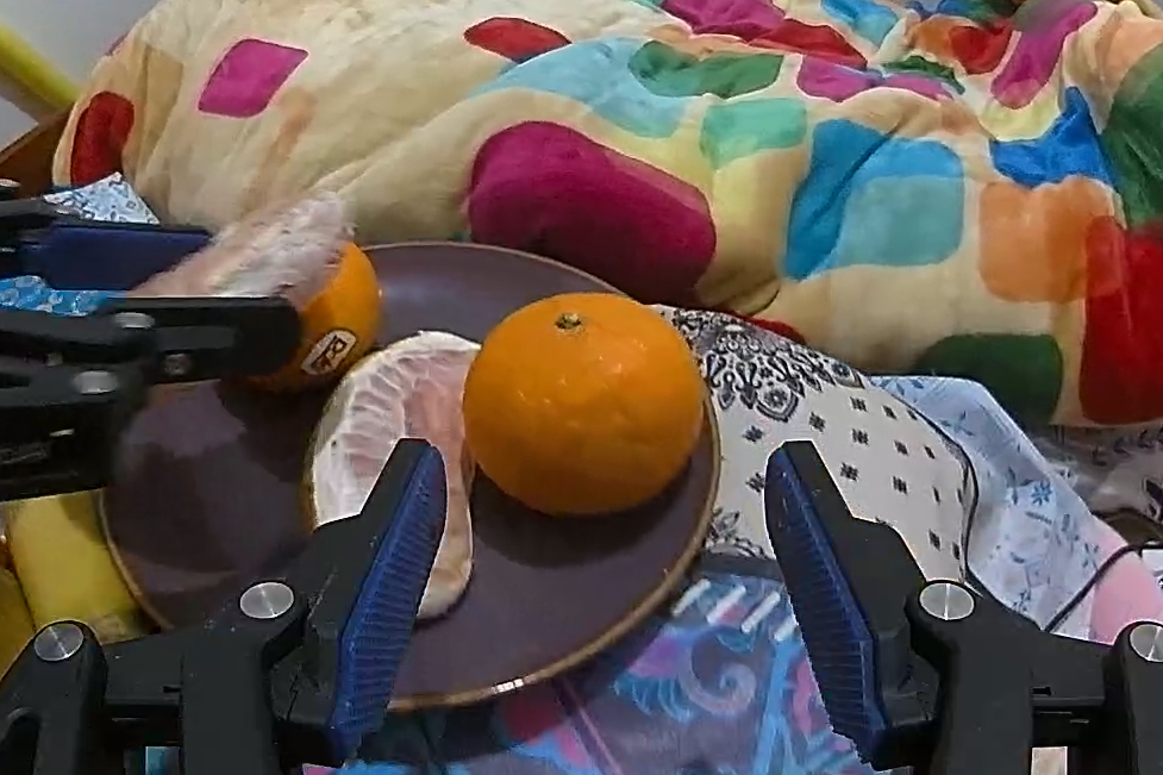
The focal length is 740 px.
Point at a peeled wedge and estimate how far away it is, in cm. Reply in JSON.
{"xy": [406, 392], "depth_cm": 20.9}
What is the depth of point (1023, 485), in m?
0.347
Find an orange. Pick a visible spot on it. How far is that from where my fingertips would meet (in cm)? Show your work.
Where the fingertips would meet: at (605, 484), depth ~ 12.9 cm
Orange: at (585, 402), depth ~ 18.2 cm
Ahead = object depth - fingertip depth = 18.2 - 12.9 = 5.3 cm
Right of the fingertips ~ -0.5 cm
Down from the fingertips ~ -0.6 cm
Total distance = sqrt(ahead**2 + right**2 + down**2) = sqrt(5.3**2 + (-0.5)**2 + (-0.6)**2) = 5.4 cm
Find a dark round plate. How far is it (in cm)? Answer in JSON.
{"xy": [207, 482], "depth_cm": 20.4}
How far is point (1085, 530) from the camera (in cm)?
35.3
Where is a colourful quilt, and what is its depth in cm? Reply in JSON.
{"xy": [1021, 187], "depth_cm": 46.1}
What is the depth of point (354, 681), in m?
0.068
